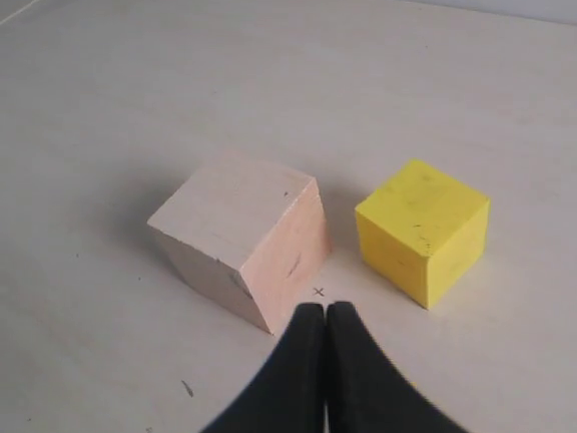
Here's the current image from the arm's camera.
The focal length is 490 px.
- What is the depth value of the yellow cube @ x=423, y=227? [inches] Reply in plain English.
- The picture puts the yellow cube @ x=423, y=227 at a depth of 11.9 inches.
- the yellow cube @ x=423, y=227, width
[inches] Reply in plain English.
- The width of the yellow cube @ x=423, y=227 is 3.4 inches.
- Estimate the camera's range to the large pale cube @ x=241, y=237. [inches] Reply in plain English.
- The large pale cube @ x=241, y=237 lies at roughly 11.5 inches from the camera.
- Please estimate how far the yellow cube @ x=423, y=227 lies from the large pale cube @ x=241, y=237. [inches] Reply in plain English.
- Measured in 3D, the distance from the yellow cube @ x=423, y=227 to the large pale cube @ x=241, y=237 is 4.3 inches.
